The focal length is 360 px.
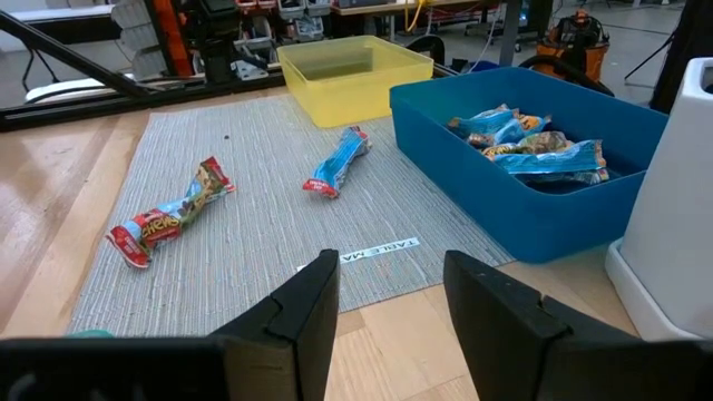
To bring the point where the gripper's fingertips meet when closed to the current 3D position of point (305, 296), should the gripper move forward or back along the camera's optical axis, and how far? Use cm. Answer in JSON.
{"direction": "back", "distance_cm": 3.6}

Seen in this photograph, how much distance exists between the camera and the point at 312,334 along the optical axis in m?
0.068

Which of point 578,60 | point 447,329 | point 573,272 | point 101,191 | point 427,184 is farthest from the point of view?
point 578,60

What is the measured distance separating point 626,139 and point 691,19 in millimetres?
2334

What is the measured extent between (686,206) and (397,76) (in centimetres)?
38.4

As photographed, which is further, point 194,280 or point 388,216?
point 388,216

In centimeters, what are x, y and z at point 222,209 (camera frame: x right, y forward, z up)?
(-13.2, 35.1, -0.6)

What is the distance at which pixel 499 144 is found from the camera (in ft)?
1.235

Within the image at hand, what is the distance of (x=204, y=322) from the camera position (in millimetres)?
242

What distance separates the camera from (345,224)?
12.59 inches

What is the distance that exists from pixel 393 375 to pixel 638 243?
0.526 ft

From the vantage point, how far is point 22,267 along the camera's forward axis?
0.300m

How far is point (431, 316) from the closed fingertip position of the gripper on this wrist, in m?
0.141

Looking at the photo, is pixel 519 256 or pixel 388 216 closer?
pixel 519 256

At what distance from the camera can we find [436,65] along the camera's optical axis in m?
0.663

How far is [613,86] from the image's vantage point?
2862 mm

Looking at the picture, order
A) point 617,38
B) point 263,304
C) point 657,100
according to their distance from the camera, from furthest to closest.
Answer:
1. point 617,38
2. point 657,100
3. point 263,304

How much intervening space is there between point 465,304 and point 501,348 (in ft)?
0.057

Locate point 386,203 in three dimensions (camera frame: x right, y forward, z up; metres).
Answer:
(0.026, 0.344, 0.000)

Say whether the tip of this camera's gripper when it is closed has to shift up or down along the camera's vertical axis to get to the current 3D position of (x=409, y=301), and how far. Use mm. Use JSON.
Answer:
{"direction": "down", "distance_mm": 48}

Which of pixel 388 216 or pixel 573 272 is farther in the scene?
pixel 388 216

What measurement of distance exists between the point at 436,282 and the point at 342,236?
0.292 feet

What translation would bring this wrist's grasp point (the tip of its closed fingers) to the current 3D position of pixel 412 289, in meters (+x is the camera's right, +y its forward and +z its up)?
(0.028, 0.145, -0.042)

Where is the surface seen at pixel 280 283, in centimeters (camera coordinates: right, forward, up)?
(-5.7, 26.6, -5.9)

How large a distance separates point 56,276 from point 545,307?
1.169ft

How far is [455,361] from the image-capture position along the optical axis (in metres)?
0.207

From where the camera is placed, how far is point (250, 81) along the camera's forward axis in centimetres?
66.8
